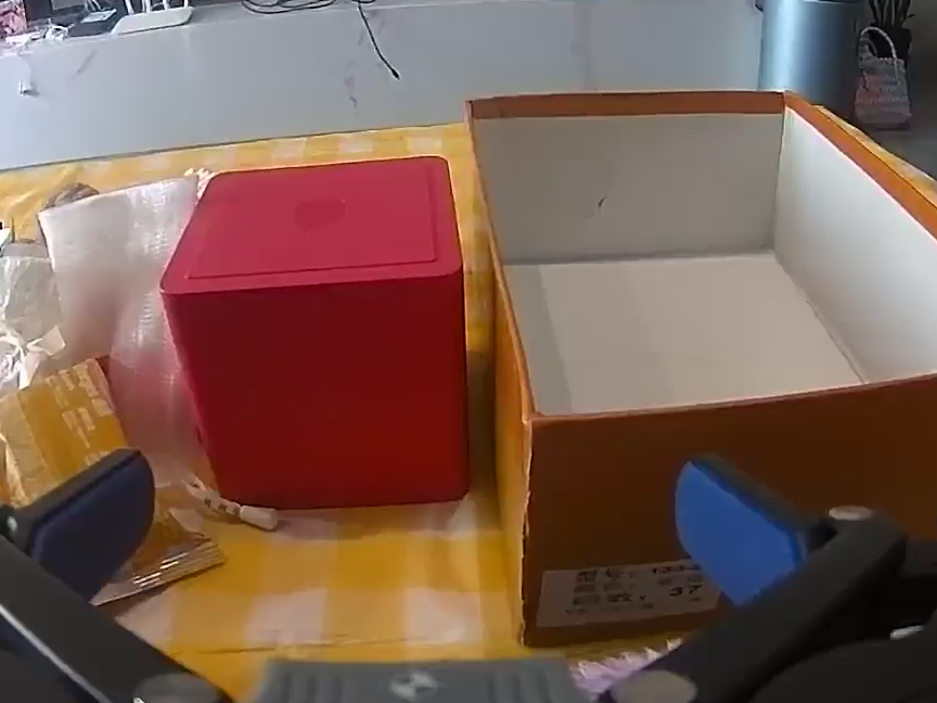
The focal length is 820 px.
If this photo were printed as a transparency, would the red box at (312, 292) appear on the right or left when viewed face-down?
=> right
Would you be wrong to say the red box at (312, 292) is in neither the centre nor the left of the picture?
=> yes
